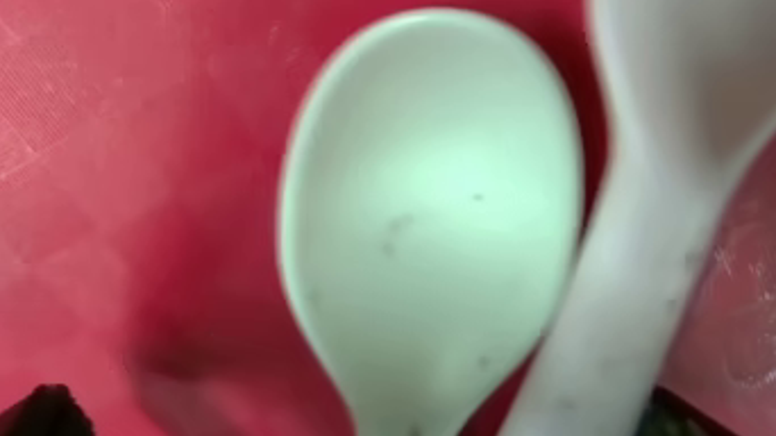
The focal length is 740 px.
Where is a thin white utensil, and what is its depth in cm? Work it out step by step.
Position in the image: (432, 198)
Endpoints: (287, 290), (561, 290)
Span in the image = 561 − 287 = 274 px
Physical span ≈ 3.1 cm
Depth = focal length × physical span ÷ span in the image = 740 × 3.1 ÷ 274 = 8.4 cm
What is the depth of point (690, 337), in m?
0.10
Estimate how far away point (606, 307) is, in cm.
8.4
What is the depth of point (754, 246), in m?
0.09
